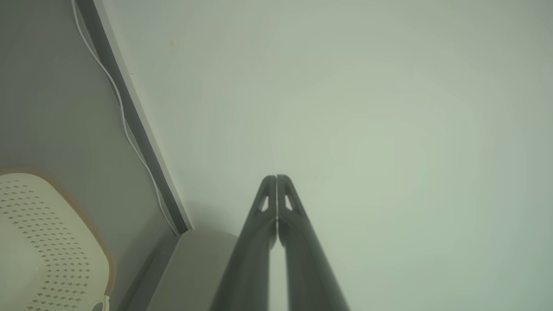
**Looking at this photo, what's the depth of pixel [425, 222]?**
32.8 inches.

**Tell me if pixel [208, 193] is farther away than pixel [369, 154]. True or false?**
True.

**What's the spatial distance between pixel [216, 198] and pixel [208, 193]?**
1.4 inches.

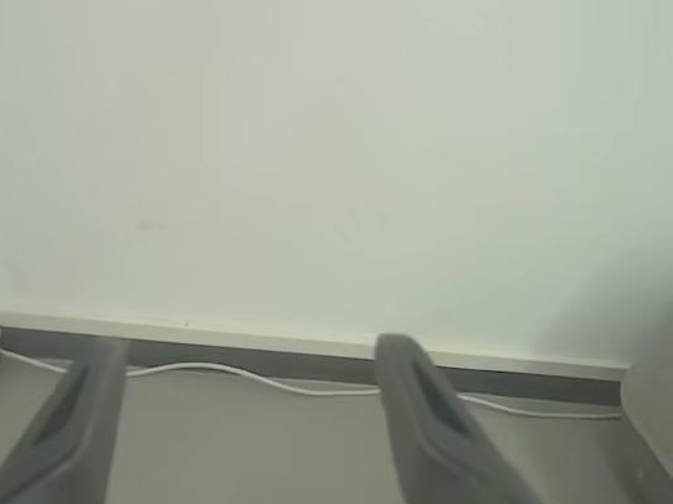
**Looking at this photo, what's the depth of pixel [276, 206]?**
29.6 inches.

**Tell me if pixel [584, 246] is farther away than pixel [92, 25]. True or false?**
True.

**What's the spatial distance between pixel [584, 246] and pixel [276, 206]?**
15.4 inches.

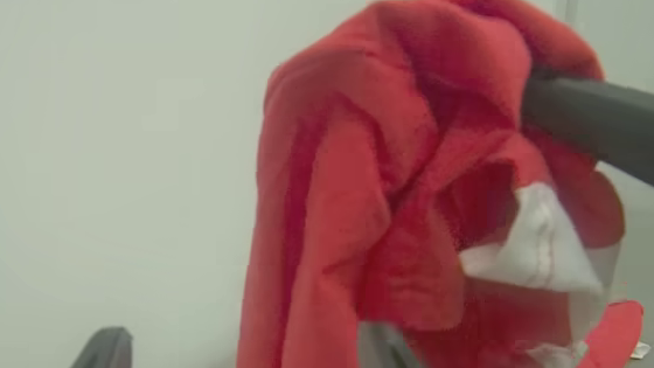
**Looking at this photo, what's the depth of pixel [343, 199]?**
5.7 inches.

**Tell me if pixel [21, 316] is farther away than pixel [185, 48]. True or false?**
False.

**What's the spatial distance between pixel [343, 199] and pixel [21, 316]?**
21.9 inches.

